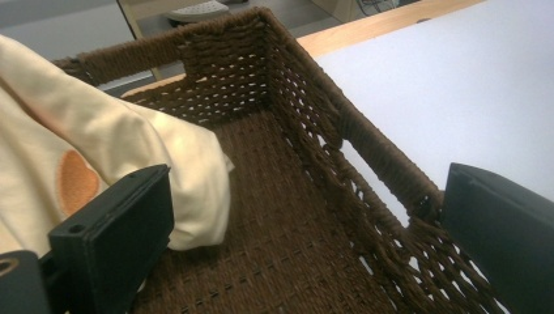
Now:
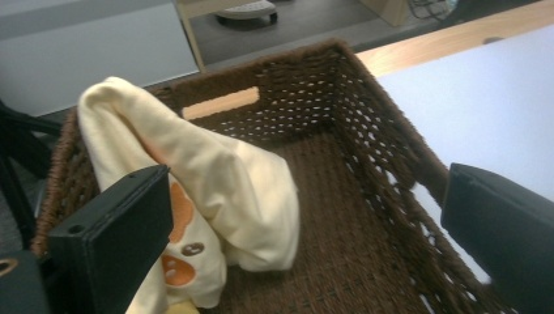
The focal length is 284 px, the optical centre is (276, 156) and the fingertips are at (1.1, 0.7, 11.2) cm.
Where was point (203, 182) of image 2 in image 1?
[107, 149]
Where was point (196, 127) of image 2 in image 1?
[91, 86]
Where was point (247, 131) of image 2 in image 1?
[180, 112]
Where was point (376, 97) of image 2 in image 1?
[298, 58]
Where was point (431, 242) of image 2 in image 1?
[360, 197]
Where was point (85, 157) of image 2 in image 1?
out of view
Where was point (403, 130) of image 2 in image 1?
[323, 85]
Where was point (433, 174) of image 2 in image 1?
[352, 125]
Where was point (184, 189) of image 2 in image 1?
[84, 158]
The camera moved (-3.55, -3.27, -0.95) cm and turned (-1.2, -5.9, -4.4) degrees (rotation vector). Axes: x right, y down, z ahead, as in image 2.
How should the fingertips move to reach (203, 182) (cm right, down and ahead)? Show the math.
In image 1: (107, 149)
Lens distortion: small
With the camera's turn undone = (107, 149) rotated by (1.2, 5.9, 4.4) degrees = (145, 132)
Shift in x = 145 - 203 = -58 px
Pixels from centre = 145 - 276 = -131 px
Depth = (focal length * move right - pixels from centre * move ahead) / shift = (284 * (-3.55) - (-131) * (-0.95)) / (-58) = (-1008.2 - 124.45) / (-58) = -1132.65 / (-58) = 19.5 cm
Right of the camera = (x - centre x) * depth / focal length = (203 - 276) * 19.5 / 284 = -5.0 cm
Down from the camera = (y - centre y) * depth / focal length = (182 - 156) * 19.5 / 284 = 1.8 cm
From the fingertips = (right, down, depth) - fingertips = (-5.0, 1.8, 19.5) - (1.1, 0.7, 11.2) = (-6.1, 1.1, 8.3) cm
Would the fingertips close on that exact spot? no
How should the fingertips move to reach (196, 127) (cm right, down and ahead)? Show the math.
In image 1: (91, 86)
Lens distortion: small
With the camera's turn undone = (91, 86) rotated by (1.2, 5.9, 4.4) degrees = (135, 72)
Shift in x = 135 - 196 = -61 px
Pixels from centre = 135 - 276 = -141 px
Depth = (focal length * move right - pixels from centre * move ahead) / shift = (284 * (-3.55) - (-141) * (-0.95)) / (-61) = (-1008.2 - 133.95) / (-61) = -1142.15 / (-61) = 18.7 cm
Right of the camera = (x - centre x) * depth / focal length = (196 - 276) * 18.7 / 284 = -5.3 cm
Down from the camera = (y - centre y) * depth / focal length = (127 - 156) * 18.7 / 284 = -1.9 cm
From the fingertips = (right, down, depth) - fingertips = (-5.3, -1.9, 18.7) - (1.1, 0.7, 11.2) = (-6.4, -2.6, 7.5) cm
Would the fingertips close on that exact spot? no
